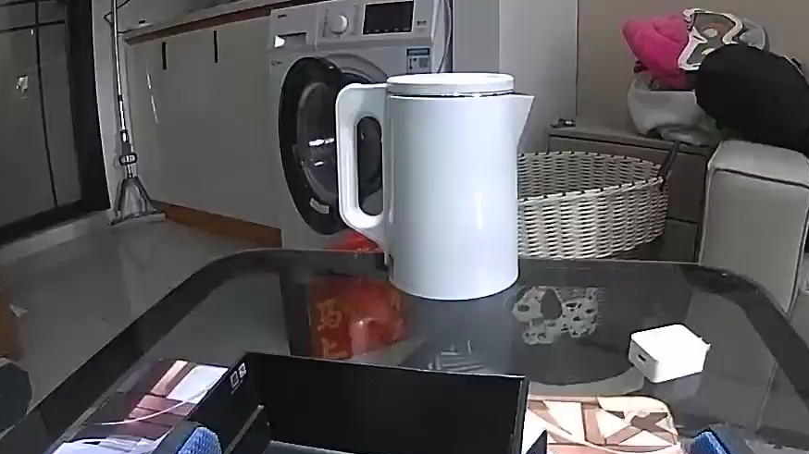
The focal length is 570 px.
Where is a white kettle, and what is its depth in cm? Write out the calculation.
Position in the image: (451, 128)
Edges: (435, 74), (435, 299)
Size in pixels = 299 - 74 = 225 px
Physical size ~ 22.6 cm
Depth = focal length * physical size / size in pixels = 570 * 22.6 / 225 = 57.3 cm
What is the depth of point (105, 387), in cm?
41.5
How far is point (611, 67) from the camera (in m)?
1.606
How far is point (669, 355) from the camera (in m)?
0.432
